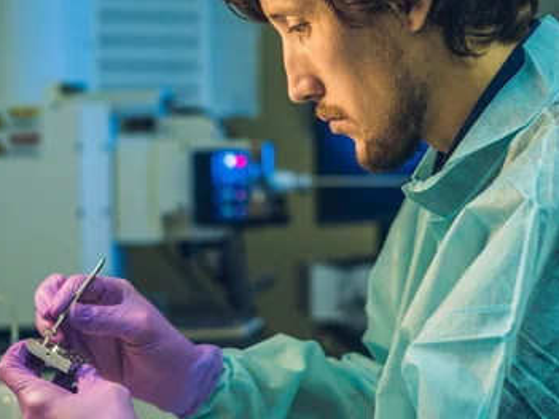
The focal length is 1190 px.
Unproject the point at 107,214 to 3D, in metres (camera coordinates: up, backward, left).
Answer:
(-0.01, -2.65, 0.38)

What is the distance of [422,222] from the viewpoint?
147 cm

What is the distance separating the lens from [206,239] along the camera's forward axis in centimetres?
279

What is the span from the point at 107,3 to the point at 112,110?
1192mm

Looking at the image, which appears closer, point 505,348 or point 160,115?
point 505,348

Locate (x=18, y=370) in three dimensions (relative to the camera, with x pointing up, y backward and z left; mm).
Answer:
(-161, -1190, 262)

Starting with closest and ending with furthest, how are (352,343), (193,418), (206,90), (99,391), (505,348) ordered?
(505,348) → (99,391) → (193,418) → (352,343) → (206,90)

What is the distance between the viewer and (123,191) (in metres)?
2.67

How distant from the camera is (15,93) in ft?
10.1

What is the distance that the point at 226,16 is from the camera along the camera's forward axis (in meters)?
4.01

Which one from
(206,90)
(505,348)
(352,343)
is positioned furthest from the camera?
(206,90)

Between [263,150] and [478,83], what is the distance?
159 cm

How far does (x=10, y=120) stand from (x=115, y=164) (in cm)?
25

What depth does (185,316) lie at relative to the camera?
2.65 meters

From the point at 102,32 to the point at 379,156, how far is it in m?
2.77

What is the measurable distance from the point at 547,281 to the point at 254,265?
324 cm

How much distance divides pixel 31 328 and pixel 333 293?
5.85ft

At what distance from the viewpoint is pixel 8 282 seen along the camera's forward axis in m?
2.60

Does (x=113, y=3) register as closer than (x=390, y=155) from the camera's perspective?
No

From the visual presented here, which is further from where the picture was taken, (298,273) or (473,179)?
(298,273)

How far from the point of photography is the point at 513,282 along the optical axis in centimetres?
98

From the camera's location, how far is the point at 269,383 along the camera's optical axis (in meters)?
1.50

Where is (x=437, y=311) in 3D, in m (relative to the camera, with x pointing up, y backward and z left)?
(-0.09, -1.03, -0.14)
